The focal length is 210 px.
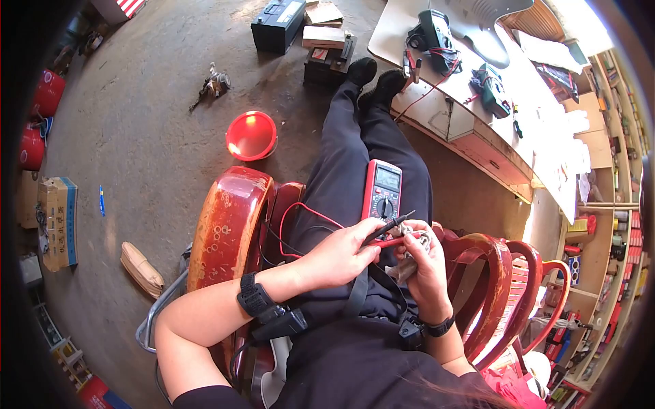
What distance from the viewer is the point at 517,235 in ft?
3.745

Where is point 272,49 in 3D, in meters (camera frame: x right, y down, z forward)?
(-0.309, -0.754, 0.787)

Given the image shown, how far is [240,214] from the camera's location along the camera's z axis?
27.4 centimetres

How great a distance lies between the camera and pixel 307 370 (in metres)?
0.246

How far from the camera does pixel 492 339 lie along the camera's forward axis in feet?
2.611

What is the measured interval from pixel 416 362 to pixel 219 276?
0.988 feet

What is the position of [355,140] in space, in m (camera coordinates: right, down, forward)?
(0.045, -0.149, 0.477)

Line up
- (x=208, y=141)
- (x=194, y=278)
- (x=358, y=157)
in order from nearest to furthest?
1. (x=194, y=278)
2. (x=358, y=157)
3. (x=208, y=141)

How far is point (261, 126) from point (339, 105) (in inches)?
12.02

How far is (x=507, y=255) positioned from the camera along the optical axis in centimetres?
39.6

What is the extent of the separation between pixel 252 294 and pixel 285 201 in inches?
13.35

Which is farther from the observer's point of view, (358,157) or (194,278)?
(358,157)

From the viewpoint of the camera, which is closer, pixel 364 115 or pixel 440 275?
pixel 440 275

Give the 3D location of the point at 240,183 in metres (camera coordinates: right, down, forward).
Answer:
(-0.151, -0.034, 0.306)

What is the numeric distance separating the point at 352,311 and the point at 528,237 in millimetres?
1772

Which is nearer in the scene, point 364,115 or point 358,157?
point 358,157

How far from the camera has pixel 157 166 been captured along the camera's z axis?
732 millimetres

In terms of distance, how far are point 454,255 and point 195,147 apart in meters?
1.093

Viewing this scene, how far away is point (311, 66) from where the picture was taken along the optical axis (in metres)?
0.752

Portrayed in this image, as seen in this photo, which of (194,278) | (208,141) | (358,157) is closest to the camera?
(194,278)

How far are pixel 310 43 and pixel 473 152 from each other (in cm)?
88.3

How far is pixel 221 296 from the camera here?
0.208 meters

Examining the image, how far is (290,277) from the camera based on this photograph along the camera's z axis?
0.224 meters
